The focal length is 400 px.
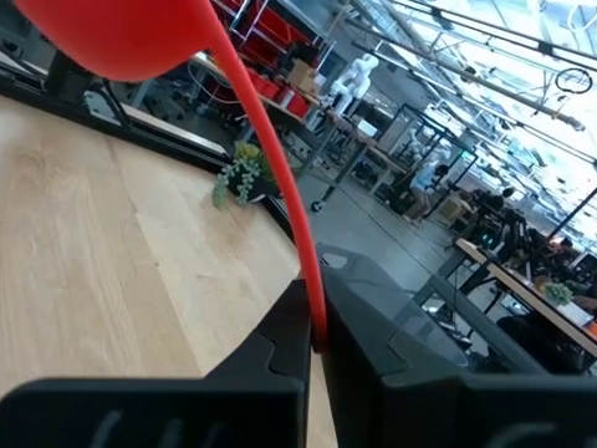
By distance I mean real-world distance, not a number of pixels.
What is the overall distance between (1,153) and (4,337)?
237 millimetres

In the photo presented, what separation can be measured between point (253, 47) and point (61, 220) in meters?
4.460

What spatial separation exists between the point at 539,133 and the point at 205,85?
3.686 metres

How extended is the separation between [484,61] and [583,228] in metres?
2.114

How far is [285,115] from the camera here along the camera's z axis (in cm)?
374.5

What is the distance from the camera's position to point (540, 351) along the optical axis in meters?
2.337

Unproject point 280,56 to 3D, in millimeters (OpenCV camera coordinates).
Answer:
(-204, -1832, 4406)

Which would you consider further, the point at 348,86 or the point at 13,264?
the point at 348,86

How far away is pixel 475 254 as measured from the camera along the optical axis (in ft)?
8.158

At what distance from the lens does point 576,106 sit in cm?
436.4

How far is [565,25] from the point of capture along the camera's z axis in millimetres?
3790

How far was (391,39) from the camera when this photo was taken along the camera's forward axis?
5.045m

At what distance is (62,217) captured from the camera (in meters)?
0.367

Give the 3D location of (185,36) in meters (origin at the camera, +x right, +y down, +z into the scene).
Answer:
(-0.023, -0.038, 0.080)

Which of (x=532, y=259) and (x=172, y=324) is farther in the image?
(x=532, y=259)

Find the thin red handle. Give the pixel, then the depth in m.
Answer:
[281, 168], 0.086 m

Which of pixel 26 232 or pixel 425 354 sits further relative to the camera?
pixel 26 232

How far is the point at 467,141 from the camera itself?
4.933 m
